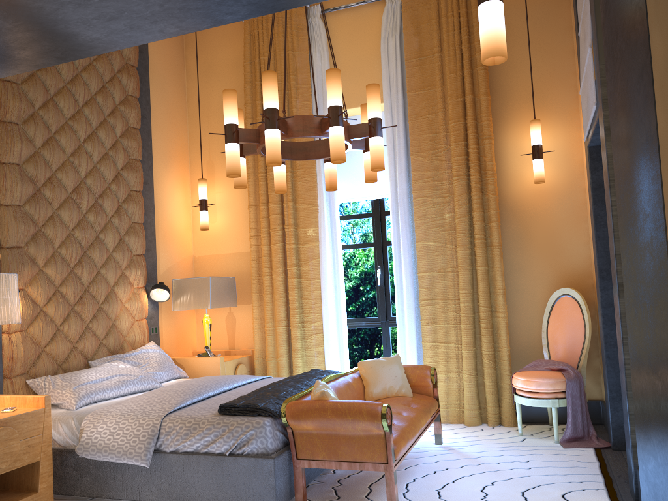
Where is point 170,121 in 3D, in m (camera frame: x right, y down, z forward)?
(-1.69, -1.46, 5.99)

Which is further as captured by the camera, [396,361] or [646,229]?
[396,361]

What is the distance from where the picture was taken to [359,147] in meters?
3.90

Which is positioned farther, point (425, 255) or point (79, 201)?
point (425, 255)

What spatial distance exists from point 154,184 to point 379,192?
7.27 ft

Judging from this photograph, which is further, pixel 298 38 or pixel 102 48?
pixel 298 38

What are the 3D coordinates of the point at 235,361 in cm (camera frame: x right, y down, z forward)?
(-94, 94, 552)

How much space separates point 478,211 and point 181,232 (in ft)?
9.92

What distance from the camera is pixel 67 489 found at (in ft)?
11.7

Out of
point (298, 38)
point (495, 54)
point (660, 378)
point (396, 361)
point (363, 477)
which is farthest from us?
point (298, 38)

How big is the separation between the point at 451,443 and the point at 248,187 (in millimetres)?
3078

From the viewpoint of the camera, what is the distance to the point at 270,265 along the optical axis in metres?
5.68

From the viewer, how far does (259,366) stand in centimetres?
569

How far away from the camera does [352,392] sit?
406 cm

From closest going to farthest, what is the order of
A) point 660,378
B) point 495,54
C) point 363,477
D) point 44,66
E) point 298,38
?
point 660,378 → point 495,54 → point 44,66 → point 363,477 → point 298,38

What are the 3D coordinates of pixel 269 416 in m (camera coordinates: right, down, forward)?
(-0.37, 0.87, 3.29)

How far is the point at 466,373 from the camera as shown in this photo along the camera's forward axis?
4.97 m

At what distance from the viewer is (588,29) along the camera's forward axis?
11.5 ft

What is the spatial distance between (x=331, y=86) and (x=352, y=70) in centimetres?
254

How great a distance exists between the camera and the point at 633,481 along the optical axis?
3068 millimetres

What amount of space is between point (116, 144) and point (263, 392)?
8.96 ft

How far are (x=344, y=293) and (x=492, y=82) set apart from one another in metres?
2.36

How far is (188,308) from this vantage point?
538 cm
